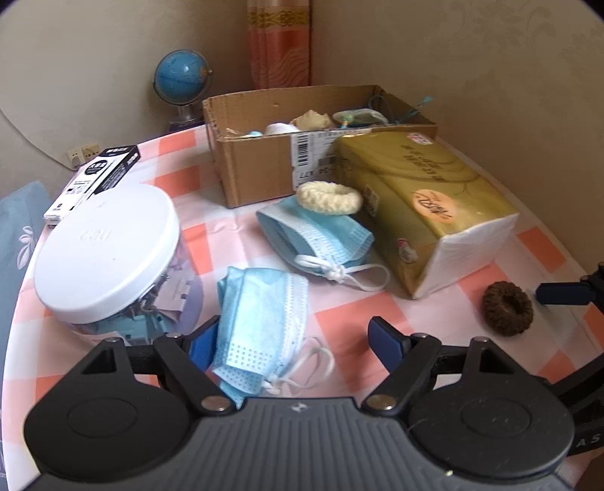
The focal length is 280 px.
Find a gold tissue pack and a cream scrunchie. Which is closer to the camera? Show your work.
Gold tissue pack: pixel (422, 204), depth ≈ 15.4 cm
Cream scrunchie: pixel (329, 197), depth ≈ 18.3 cm
Compare the depths: 15.4 < 18.3
Closer to the camera: gold tissue pack
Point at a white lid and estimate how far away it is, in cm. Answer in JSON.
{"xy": [109, 249], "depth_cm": 11.9}
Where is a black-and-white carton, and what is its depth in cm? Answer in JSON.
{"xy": [94, 177], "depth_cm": 26.8}
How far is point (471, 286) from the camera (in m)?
0.185
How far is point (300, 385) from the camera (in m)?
0.138
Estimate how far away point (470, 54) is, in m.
0.259
